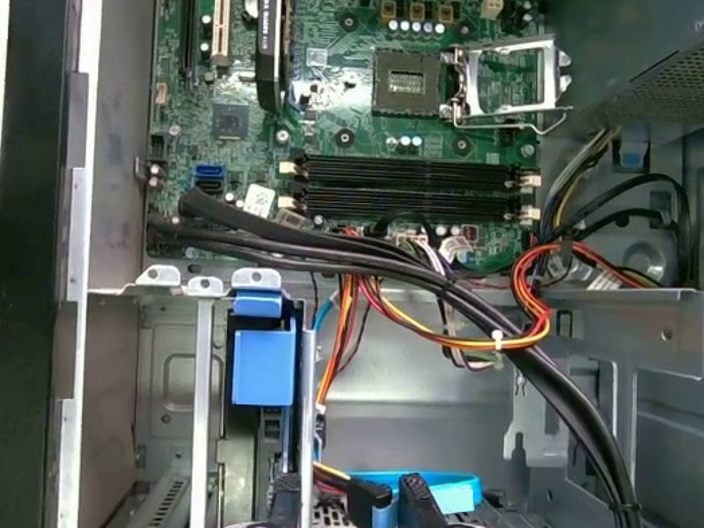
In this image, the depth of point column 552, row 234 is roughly 13.1 inches.
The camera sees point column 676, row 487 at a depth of 10.9 inches.
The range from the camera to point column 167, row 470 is 12.6 inches.
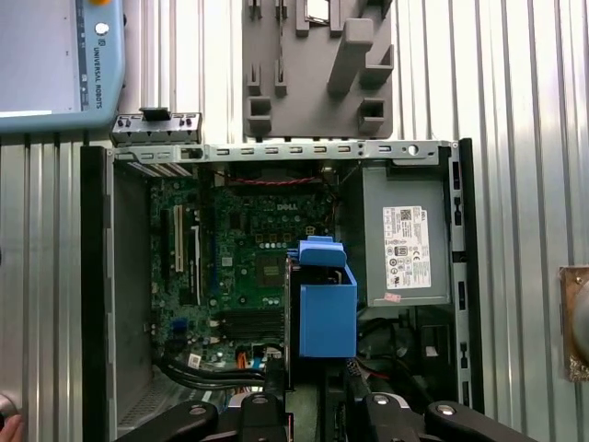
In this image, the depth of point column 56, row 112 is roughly 18.4 inches.
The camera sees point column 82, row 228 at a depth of 12.6 inches.
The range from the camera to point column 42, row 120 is 18.3 inches.
